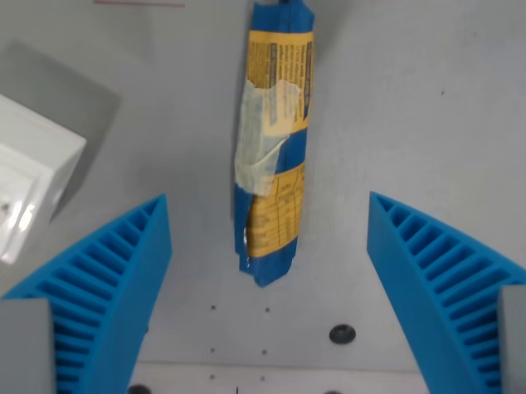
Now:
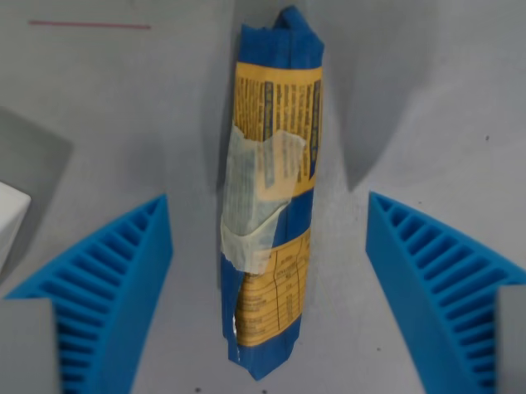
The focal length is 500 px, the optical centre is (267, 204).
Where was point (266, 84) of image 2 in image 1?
[272, 44]
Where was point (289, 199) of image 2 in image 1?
[287, 135]
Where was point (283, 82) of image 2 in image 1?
[284, 43]
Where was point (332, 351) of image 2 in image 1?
[322, 273]
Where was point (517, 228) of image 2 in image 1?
[468, 168]
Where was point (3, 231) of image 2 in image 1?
[69, 162]
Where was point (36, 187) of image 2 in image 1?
[90, 132]
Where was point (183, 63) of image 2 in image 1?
[208, 32]
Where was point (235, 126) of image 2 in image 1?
[247, 80]
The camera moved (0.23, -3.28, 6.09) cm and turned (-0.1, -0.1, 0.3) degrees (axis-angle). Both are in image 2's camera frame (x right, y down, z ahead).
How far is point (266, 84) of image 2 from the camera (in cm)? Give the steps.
Match in image 1: (272, 44)
Lens distortion: small
With the camera's turn undone = (272, 44) rotated by (0.1, 0.1, -0.3) degrees = (272, 43)
Disparity in y = 43 - 84 = -41 px
Pixels from centre = 43 - 204 = -161 px
Depth = (focal length · move down - pixels from centre · move ahead) / disparity = (500 · (-3.28) - (-161) · 6.09) / (-41) = (-1640 - (-980.49)) / (-41) = -659.51 / (-41) = 16.1 cm
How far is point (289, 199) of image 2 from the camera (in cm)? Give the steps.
Match in image 1: (287, 135)
Lens distortion: small
With the camera's turn undone = (287, 135) rotated by (0.1, 0.1, -0.3) degrees = (288, 134)
Disparity in y = 134 - 199 = -65 px
Pixels from centre = 134 - 204 = -70 px
Depth = (focal length · move down - pixels from centre · move ahead) / disparity = (500 · (-3.28) - (-70) · 6.09) / (-65) = (-1640 - (-426.3)) / (-65) = -1213.7 / (-65) = 18.7 cm
